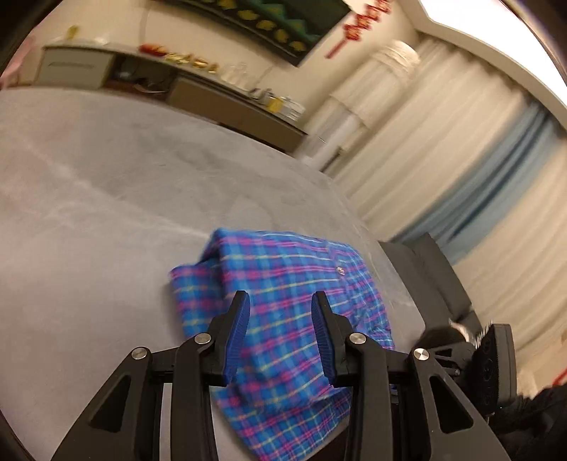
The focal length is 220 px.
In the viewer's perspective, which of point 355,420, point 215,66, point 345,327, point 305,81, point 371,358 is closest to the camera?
point 355,420

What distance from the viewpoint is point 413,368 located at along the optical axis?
0.188 ft

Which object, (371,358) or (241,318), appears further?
(241,318)

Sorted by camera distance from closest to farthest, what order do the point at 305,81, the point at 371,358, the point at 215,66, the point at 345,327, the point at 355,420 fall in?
the point at 355,420
the point at 371,358
the point at 345,327
the point at 215,66
the point at 305,81

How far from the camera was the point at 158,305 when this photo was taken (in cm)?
15.2

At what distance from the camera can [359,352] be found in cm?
6.7

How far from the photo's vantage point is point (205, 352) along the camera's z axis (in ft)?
0.221

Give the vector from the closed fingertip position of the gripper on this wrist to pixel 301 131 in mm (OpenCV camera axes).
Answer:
(183, -988, 1555)

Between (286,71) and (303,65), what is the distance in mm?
168

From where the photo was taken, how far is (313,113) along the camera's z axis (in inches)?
74.47

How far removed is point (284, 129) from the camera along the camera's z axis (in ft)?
5.224

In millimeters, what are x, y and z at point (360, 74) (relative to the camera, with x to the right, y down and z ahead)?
(708, -1479, 1397)

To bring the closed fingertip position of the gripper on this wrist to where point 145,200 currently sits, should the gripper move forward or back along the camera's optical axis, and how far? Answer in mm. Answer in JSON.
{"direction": "forward", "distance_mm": 81}

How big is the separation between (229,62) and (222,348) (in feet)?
5.782

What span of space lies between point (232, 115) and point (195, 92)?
1.096 feet

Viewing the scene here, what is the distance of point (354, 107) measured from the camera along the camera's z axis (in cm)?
156.6

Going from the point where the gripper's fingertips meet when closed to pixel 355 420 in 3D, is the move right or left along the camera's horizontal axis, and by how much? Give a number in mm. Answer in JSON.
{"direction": "right", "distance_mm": 21}

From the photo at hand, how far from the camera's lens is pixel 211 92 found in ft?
3.606

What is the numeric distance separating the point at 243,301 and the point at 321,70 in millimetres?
2138

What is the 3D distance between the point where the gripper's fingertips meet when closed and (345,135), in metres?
2.038

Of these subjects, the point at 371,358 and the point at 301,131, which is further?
the point at 301,131

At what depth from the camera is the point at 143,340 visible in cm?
12.4

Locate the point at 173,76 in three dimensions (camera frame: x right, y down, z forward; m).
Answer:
(-0.663, -1.025, 0.926)

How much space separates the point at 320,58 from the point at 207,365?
2.139 meters

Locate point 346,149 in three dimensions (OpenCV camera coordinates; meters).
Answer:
(0.645, -0.912, 1.932)

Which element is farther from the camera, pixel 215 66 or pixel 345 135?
pixel 345 135

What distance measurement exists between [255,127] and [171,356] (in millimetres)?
1686
